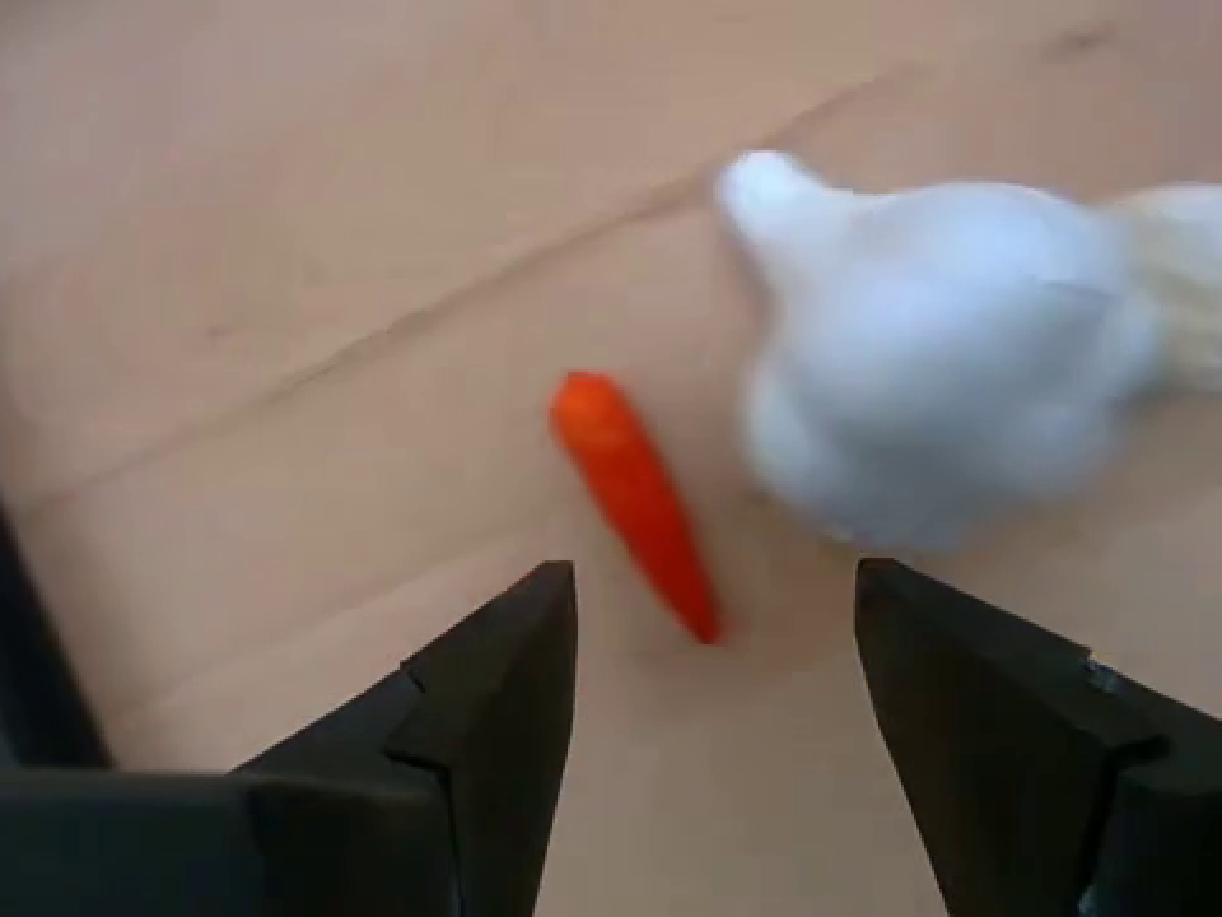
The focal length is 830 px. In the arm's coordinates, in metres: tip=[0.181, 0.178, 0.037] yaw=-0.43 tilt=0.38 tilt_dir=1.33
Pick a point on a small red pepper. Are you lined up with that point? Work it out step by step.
Small red pepper: pixel (635, 500)
Spot straight below the gripper: (709, 576)
Offset right in the image ≈ -0.013 m
Offset up in the image ≈ 0.014 m
Image right, in the arm's axes = (cos(yaw), sin(yaw)) = (cos(-0.43), sin(-0.43)) = (0.909, -0.417)
Image up, in the arm's axes = (-sin(yaw), cos(yaw)) = (0.417, 0.909)
Move = offset right * image right + offset up * image up = -0.013 * (0.909, -0.417) + 0.014 * (0.417, 0.909) = (-0.006, 0.018) m
Target = tip + move = (0.181, 0.178) + (-0.006, 0.018) = (0.175, 0.196) m
Length of the move = sqrt((-0.006)^2 + 0.018^2) = 0.019 m
Lined up (within 0.02 m)? 0.019 < 0.02, so yes
